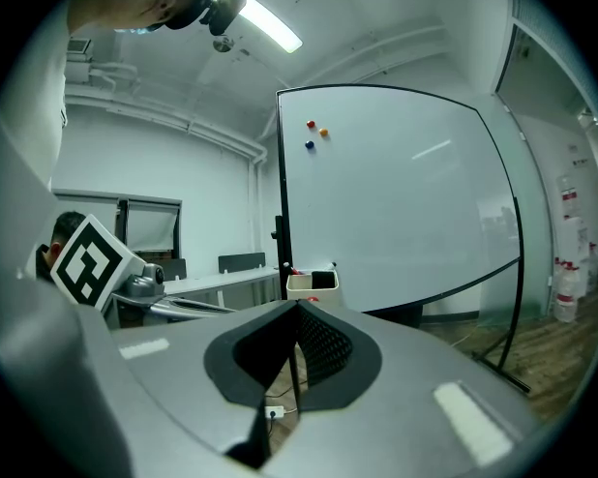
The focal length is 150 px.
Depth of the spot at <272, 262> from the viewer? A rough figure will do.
The distance from the camera to the spot at <272, 262> is 2.5 metres.

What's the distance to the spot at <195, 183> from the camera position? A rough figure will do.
The camera is separated from the spot at <195, 183> by 1.8 metres.

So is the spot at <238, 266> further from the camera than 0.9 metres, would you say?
Yes.

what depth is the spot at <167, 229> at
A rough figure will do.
From the viewpoint of this photo, the spot at <167, 229> is 1.7 metres away.

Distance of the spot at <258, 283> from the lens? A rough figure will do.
Along the camera's viewing axis, the spot at <258, 283> is 2.3 metres out.

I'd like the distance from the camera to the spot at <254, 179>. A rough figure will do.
The estimated depth of the spot at <254, 179> from the camera is 2.5 metres.

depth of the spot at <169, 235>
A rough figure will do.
The spot at <169, 235> lies at roughly 1.7 metres from the camera.

